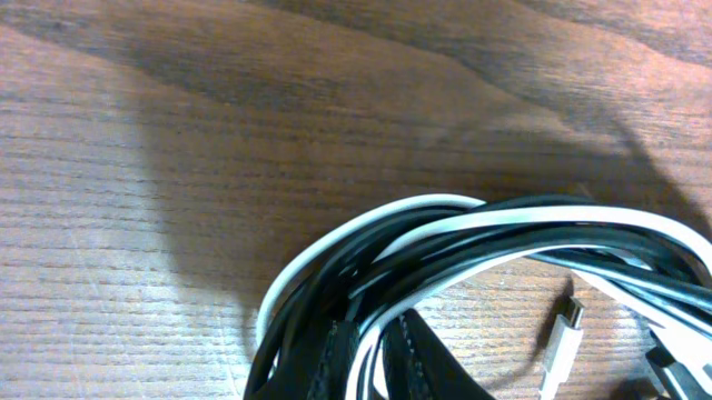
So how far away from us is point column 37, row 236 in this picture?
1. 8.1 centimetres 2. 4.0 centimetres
1
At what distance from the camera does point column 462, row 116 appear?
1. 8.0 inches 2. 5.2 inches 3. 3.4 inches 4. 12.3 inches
3
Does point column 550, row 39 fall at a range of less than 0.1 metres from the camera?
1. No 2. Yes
2
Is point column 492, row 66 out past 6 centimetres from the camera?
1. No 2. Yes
2
